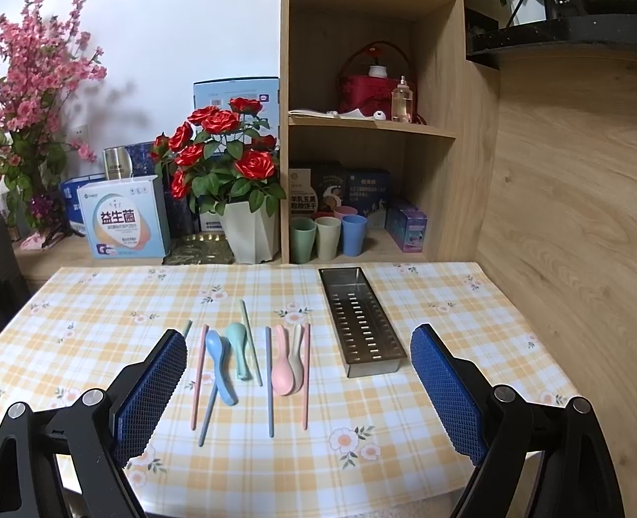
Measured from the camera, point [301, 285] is 26.7 inches away.
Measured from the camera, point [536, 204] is 21.3 inches away.
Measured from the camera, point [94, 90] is 30.7 inches away.
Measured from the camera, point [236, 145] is 22.4 inches away.
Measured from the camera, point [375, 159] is 39.4 inches away.
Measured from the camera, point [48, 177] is 33.5 inches away.
